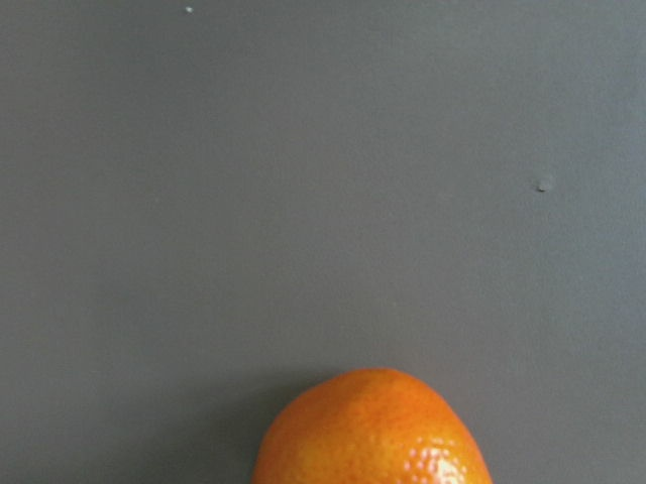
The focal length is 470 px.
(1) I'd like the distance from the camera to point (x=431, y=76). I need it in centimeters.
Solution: About 16.6cm from the camera.
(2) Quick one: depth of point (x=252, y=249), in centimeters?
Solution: I'd say 16.8cm.
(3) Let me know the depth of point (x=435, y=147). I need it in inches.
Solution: Point (x=435, y=147) sits about 6.6in away.
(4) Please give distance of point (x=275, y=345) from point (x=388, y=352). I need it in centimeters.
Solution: ~4.1cm
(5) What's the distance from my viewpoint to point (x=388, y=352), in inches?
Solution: It's about 6.6in away.
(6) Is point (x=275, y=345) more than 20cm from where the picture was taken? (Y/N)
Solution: N
